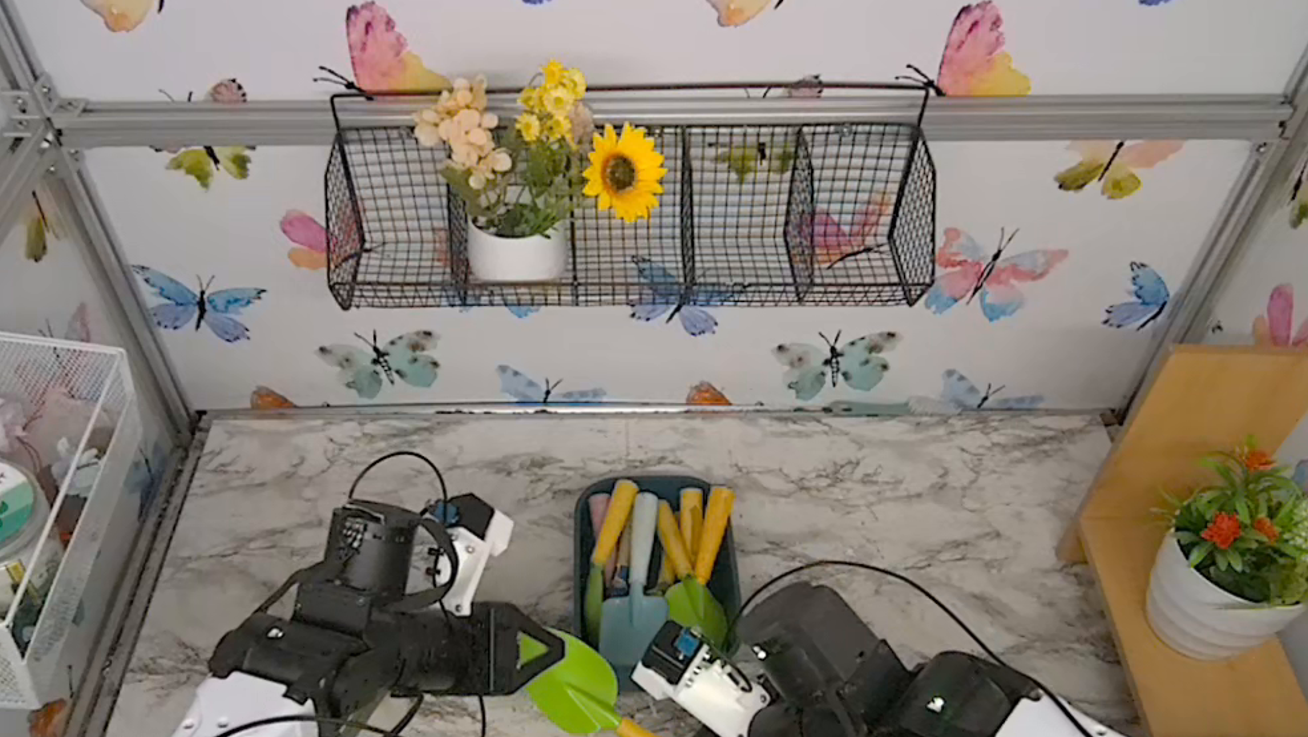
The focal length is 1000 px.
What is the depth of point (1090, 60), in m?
0.923
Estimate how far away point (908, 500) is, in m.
1.152
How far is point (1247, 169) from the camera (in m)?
0.998
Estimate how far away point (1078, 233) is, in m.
1.059
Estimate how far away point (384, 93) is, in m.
0.955
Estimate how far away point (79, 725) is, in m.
1.023
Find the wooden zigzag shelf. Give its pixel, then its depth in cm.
(1157, 410), 91.9 cm
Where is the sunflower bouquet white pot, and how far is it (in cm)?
(524, 162), 87.8 cm
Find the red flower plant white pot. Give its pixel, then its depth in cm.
(1236, 562), 83.2 cm
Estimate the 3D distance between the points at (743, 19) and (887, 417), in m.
0.520
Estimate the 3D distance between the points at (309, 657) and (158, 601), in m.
0.589
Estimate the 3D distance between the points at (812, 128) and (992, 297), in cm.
34.1
